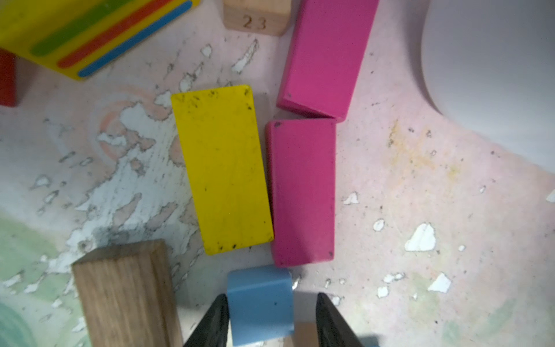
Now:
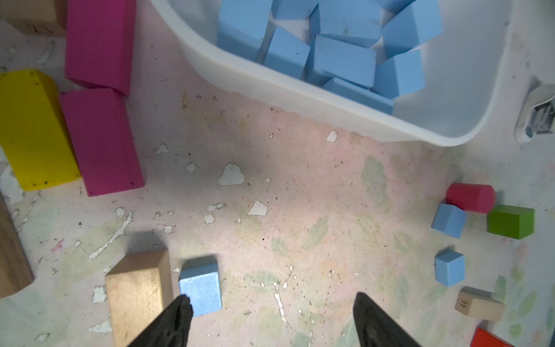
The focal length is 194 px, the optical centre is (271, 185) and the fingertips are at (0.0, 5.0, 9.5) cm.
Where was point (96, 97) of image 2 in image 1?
[315, 131]
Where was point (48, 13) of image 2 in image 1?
[284, 2]
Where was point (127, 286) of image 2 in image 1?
out of view
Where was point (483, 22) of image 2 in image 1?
out of view
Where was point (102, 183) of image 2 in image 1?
[296, 252]
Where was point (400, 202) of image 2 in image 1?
out of view
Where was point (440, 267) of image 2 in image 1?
out of view
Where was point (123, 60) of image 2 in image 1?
[352, 77]
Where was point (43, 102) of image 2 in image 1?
[252, 134]
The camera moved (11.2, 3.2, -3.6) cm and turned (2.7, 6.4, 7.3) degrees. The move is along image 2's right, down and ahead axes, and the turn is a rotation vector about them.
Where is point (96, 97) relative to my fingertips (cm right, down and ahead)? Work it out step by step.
In image 1: (315, 131)
Lens distortion: small
With the camera's turn undone = (315, 131) rotated by (-2.7, -6.4, -7.3) degrees = (286, 138)
Parallax in x = 286 - 96 = 190 px
Pixels from centre = 286 - 271 = 15 px
Depth = (focal length · move right - pixels from centre · move ahead) / parallax = (194 · 11.2 - 15 · (-3.6)) / 190 = (2172.8 - (-54)) / 190 = 2226.8 / 190 = 11.7 cm
Right of the camera ≈ -10.5 cm
Down from the camera ≈ -5.0 cm
From the fingertips = (right, down, depth) - fingertips = (-10.5, -5.0, 11.7) - (0.0, 5.0, 9.5) = (-10.5, -10.0, 2.2) cm
Between the fingers? no
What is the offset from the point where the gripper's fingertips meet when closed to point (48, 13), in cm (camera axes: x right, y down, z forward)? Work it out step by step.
In image 1: (284, 2)
Lens distortion: small
With the camera's turn undone = (284, 2) rotated by (-2.7, -6.4, -7.3) degrees = (240, 19)
Parallax in x = 240 - 48 = 192 px
Pixels from centre = 240 - 271 = -31 px
Depth = (focal length · move right - pixels from centre · move ahead) / parallax = (194 · 11.2 - (-31) · (-3.6)) / 192 = (2172.8 - 111.6) / 192 = 2061.2 / 192 = 10.7 cm
Right of the camera ≈ -12.2 cm
Down from the camera ≈ -8.9 cm
From the fingertips = (right, down, depth) - fingertips = (-12.2, -8.9, 10.7) - (0.0, 5.0, 9.5) = (-12.2, -13.9, 1.2) cm
Between the fingers? no
